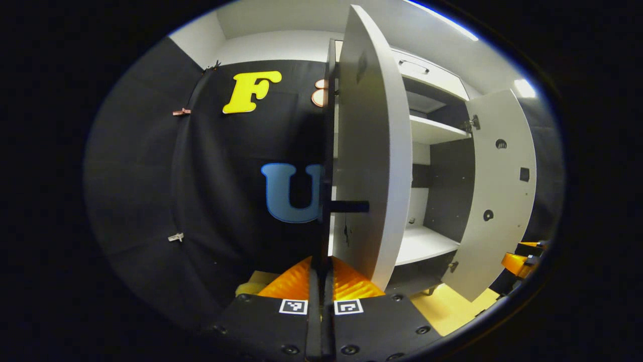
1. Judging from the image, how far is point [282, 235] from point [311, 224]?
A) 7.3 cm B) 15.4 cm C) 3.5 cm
B
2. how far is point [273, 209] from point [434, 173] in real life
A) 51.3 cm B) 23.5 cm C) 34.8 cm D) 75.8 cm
D
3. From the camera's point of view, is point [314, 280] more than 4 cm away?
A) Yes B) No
A
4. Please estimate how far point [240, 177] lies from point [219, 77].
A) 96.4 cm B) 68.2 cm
B
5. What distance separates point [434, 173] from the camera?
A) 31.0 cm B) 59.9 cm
B
